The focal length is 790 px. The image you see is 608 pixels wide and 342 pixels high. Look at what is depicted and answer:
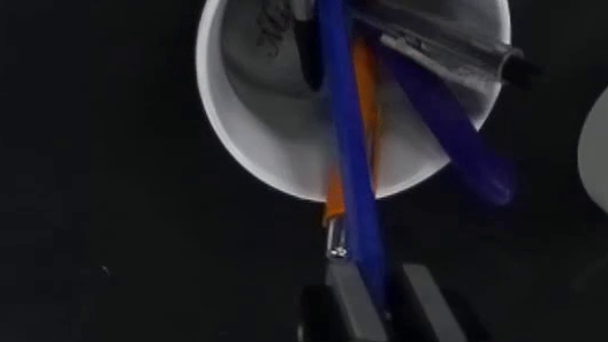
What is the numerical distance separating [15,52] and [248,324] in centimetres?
16.2

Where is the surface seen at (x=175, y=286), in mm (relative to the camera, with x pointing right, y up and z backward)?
(-60, -53, -358)

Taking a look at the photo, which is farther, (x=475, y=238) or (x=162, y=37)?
(x=475, y=238)

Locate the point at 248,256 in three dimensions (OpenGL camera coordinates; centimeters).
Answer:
(-2.6, -3.9, -35.7)

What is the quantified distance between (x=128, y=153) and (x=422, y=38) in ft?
0.489

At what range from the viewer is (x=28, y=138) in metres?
0.322

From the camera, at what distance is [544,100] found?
34.6cm

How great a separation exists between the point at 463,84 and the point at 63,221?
0.189 m

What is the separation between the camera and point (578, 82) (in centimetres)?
34.5

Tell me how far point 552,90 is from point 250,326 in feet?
0.557

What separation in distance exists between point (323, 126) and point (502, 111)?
97 mm

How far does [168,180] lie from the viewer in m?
0.338

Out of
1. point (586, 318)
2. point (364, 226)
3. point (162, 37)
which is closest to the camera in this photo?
point (364, 226)

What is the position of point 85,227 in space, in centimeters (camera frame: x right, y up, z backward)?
(-9.7, -2.5, -34.1)

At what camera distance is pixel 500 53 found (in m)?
0.220

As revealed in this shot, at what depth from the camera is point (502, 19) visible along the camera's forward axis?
0.223 metres

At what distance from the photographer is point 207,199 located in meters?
0.344

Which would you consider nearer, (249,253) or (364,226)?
(364,226)

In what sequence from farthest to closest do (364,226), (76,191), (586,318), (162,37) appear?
(586,318)
(76,191)
(162,37)
(364,226)

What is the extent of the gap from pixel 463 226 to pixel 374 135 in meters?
0.130

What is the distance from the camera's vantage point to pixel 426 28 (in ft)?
0.760

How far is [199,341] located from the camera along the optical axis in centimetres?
37.2
